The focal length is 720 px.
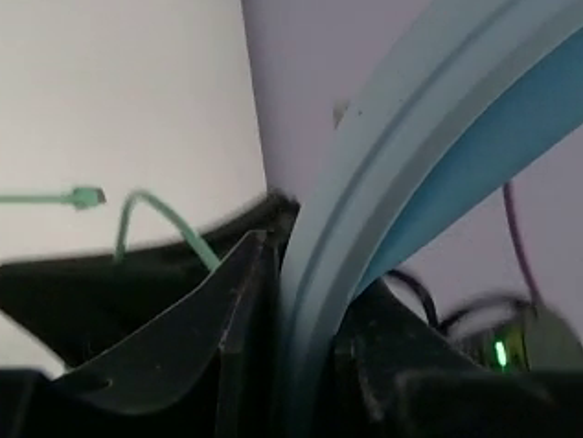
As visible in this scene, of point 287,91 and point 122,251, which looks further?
point 287,91

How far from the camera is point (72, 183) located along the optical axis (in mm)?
532

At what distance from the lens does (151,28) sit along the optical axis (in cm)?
66.2

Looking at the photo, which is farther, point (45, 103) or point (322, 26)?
point (322, 26)

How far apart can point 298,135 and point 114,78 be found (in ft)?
1.082

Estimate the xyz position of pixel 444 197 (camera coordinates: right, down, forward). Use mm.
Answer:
(23, -3, 107)

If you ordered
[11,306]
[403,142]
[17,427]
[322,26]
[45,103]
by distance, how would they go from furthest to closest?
[322,26]
[45,103]
[11,306]
[403,142]
[17,427]

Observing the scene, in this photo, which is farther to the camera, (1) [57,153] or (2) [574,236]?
(2) [574,236]

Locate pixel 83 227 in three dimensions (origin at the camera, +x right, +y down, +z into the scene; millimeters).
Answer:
(-152, 5, 538)

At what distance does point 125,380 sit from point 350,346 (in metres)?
0.027

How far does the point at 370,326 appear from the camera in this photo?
0.094 meters

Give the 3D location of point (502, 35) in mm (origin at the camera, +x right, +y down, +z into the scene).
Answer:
(26, -23, 86)

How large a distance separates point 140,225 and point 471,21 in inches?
21.35

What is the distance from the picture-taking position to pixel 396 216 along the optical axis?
0.096m

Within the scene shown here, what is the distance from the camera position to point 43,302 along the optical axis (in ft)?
0.923

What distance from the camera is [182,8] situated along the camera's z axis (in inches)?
28.44

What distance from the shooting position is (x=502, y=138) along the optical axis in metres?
0.106

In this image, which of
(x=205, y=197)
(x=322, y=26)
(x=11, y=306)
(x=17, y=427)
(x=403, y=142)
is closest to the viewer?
(x=17, y=427)

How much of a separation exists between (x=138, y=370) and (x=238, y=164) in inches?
28.88

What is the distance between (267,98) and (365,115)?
2.647 feet

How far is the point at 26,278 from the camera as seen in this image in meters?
0.278

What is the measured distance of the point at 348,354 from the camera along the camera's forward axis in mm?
86

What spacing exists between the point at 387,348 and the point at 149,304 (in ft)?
0.695
